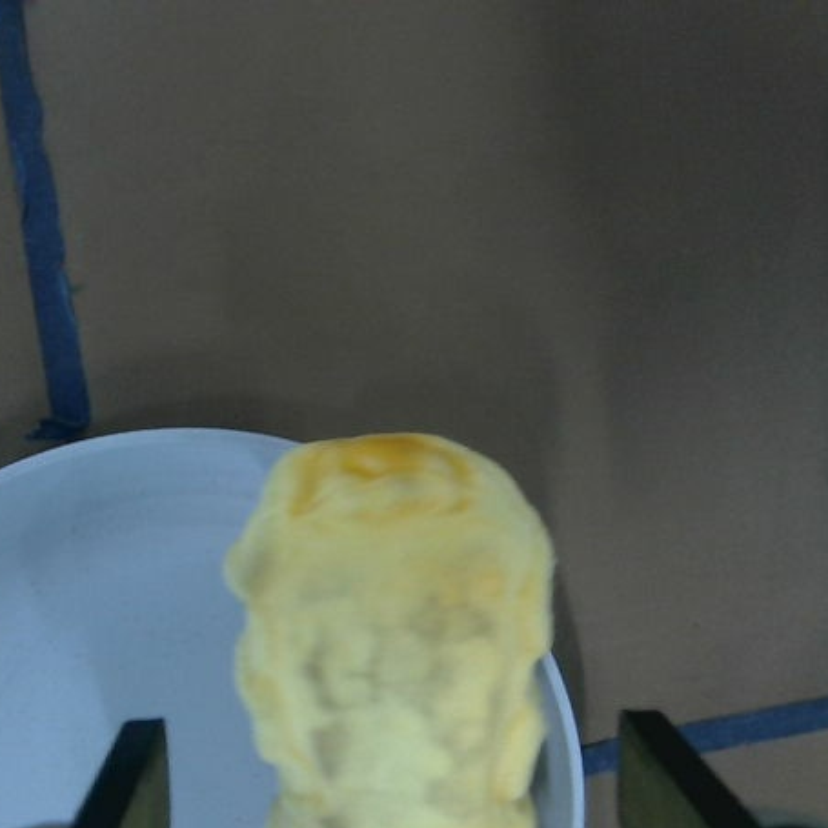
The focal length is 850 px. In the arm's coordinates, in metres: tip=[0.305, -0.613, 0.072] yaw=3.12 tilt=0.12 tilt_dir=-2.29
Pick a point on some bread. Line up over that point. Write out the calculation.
Bread: at (388, 568)
Spot straight below the gripper: (379, 718)
Error right in the picture ≈ 0.001 m
Error up in the picture ≈ 0.031 m
Picture right, in the arm's axes = (cos(yaw), sin(yaw)) = (cos(3.12), sin(3.12)) = (-1.000, 0.022)
Picture up, in the arm's axes = (-sin(yaw), cos(yaw)) = (-0.022, -1.000)
Move = error right × picture right + error up × picture up = 0.001 × (-1.000, 0.022) + 0.031 × (-0.022, -1.000) = (-0.002, -0.031) m
Target = tip + move = (0.305, -0.613) + (-0.002, -0.031) = (0.303, -0.644) m
Distance to move = √((-0.002)² + (-0.031)²) = 0.031 m
Lined up to begin with (within 0.02 m)? 0.031 ≥ 0.02, so no
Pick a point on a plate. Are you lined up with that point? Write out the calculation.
Plate: at (53, 608)
Spot straight below the gripper: (379, 718)
Error right in the picture ≈ -0.079 m
Error up in the picture ≈ 0.012 m
Picture right, in the arm's axes = (cos(yaw), sin(yaw)) = (cos(3.12), sin(3.12)) = (-1.000, 0.022)
Picture up, in the arm's axes = (-sin(yaw), cos(yaw)) = (-0.022, -1.000)
Move = error right × picture right + error up × picture up = -0.079 × (-1.000, 0.022) + 0.012 × (-0.022, -1.000) = (0.079, -0.014) m
Target = tip + move = (0.305, -0.613) + (0.079, -0.014) = (0.384, -0.627) m
Distance to move = √(0.079² + (-0.014)²) = 0.080 m
Lined up (within 0.02 m)? 0.080 ≥ 0.02, so no
